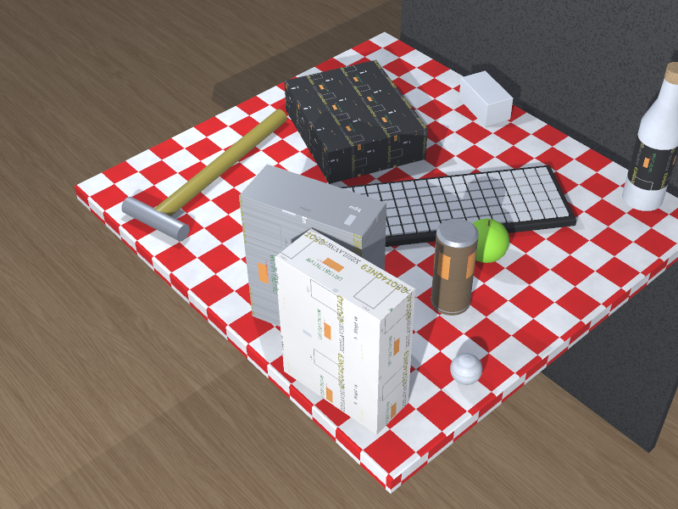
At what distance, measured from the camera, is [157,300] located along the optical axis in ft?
7.19

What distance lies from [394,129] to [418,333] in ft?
1.21

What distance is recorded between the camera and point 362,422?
45.20 inches

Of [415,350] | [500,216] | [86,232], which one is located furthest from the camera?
[86,232]

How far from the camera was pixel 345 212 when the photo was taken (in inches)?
43.59

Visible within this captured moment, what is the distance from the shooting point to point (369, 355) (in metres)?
1.05

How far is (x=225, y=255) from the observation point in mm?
1366

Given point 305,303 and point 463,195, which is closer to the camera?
point 305,303

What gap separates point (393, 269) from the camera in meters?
1.34

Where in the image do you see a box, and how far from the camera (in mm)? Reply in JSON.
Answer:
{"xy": [486, 98], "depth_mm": 1558}

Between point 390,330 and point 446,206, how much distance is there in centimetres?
42.2

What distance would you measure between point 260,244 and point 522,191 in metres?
0.46

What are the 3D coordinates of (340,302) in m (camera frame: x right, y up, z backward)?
(0.001, -0.052, -1.031)

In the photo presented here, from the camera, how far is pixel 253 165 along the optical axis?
59.49 inches

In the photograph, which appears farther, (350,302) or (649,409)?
(649,409)

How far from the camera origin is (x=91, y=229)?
2367mm

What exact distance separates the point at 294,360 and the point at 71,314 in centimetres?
113.0

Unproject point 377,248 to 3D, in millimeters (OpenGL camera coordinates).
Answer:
(46, 7, -1144)
